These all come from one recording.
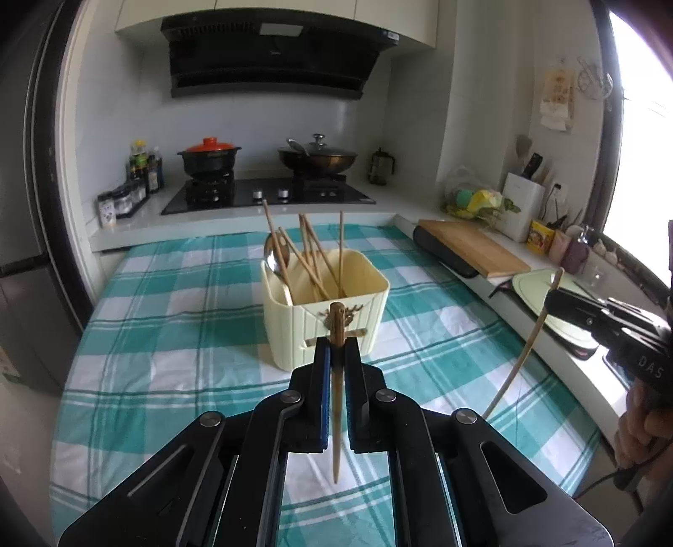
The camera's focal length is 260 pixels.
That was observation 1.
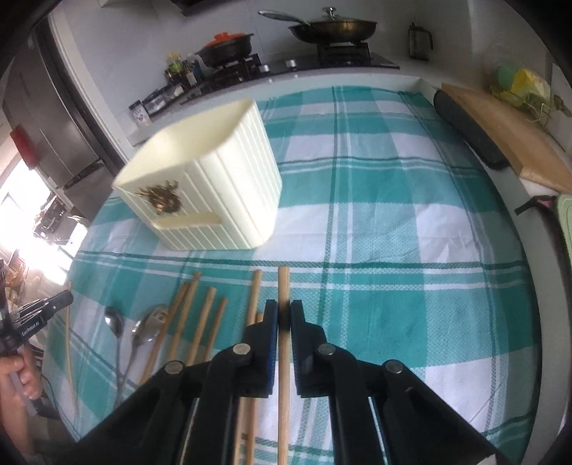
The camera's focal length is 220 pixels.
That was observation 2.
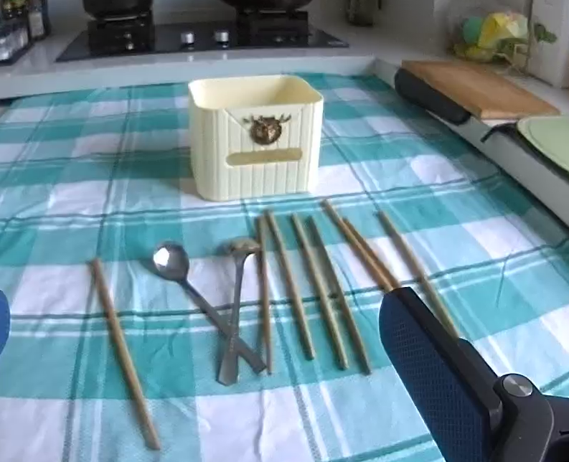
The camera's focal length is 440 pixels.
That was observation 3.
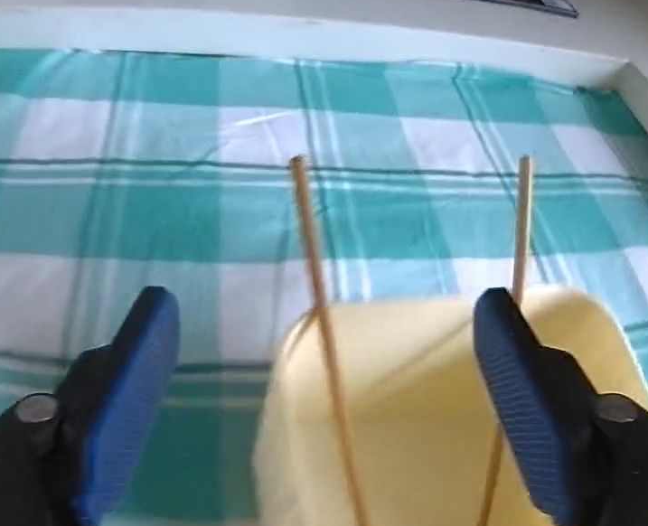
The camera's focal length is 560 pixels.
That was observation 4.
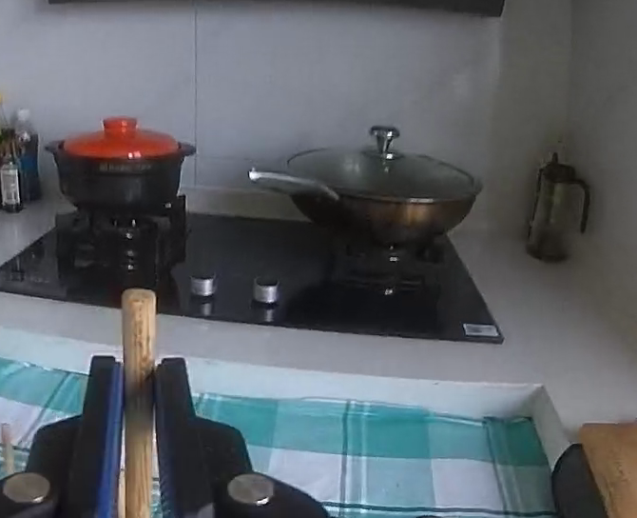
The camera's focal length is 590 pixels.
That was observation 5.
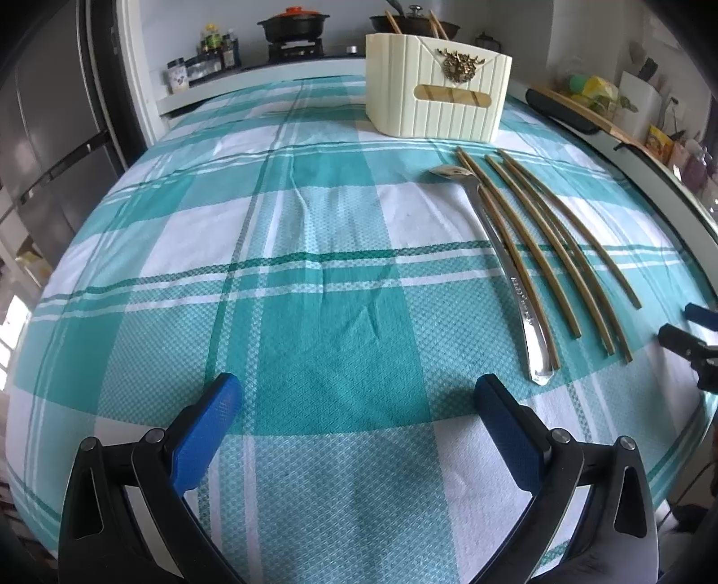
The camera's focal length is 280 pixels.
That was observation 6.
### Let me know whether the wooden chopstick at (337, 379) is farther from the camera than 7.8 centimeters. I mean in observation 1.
yes

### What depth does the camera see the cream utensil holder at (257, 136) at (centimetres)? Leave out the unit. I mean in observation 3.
52.0

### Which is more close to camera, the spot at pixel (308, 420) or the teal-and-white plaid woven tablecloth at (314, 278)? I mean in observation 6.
spot at pixel (308, 420)

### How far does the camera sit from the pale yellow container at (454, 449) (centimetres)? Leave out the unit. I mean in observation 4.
31.8

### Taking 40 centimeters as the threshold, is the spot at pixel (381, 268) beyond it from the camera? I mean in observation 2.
no

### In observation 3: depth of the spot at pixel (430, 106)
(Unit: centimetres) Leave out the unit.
81.8

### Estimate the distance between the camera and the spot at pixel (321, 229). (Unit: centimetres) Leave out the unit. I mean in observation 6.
17.3

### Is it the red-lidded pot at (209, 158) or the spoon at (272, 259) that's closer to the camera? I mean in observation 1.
spoon

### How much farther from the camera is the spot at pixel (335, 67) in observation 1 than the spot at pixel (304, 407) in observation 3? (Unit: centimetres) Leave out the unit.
53.5

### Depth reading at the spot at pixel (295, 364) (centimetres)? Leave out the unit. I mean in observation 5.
68.6

